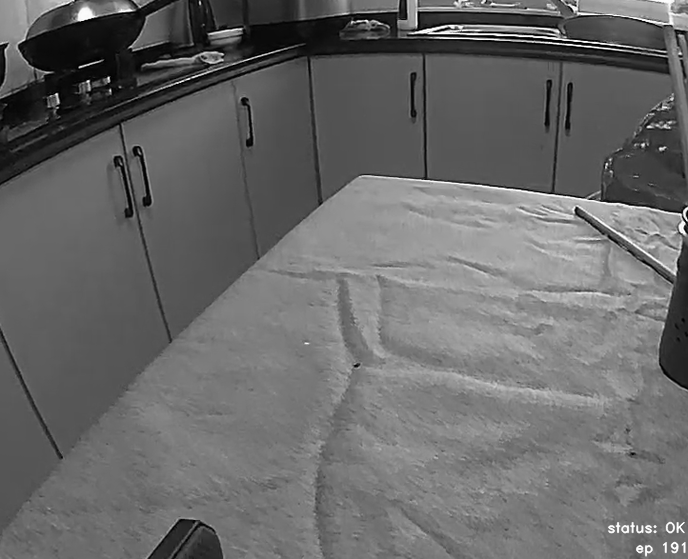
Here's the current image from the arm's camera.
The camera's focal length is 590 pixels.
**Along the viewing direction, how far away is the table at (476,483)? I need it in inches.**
About 10.7 inches.

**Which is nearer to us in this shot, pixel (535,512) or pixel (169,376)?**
Pixel (535,512).

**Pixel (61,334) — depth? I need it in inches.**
About 39.9 inches.

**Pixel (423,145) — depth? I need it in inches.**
About 64.5 inches.

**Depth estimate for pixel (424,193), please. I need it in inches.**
About 24.1 inches.

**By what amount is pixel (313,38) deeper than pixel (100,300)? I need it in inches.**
About 21.9 inches.

